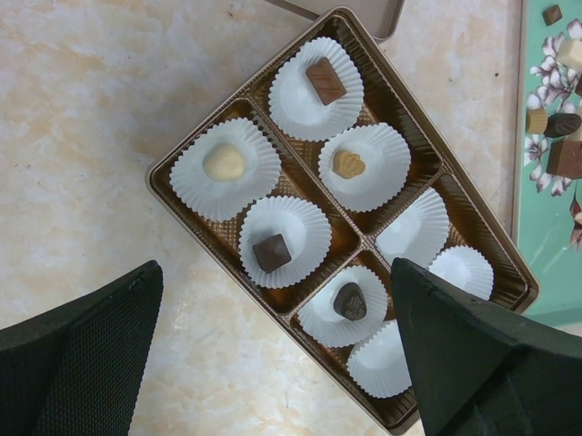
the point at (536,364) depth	7 centimetres.
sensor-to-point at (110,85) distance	30 centimetres.
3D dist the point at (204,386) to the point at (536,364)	34 centimetres.
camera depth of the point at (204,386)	36 centimetres.
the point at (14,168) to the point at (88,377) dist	27 centimetres.
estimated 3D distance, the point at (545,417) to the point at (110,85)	33 centimetres.
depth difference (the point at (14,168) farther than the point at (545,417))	23 centimetres.
